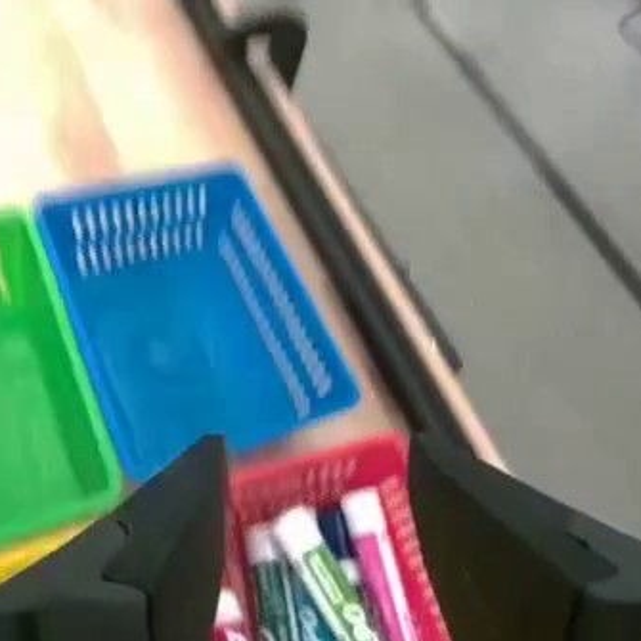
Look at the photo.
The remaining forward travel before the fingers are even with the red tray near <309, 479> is 147 millimetres.
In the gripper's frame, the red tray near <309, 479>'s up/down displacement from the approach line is 100 millimetres down.
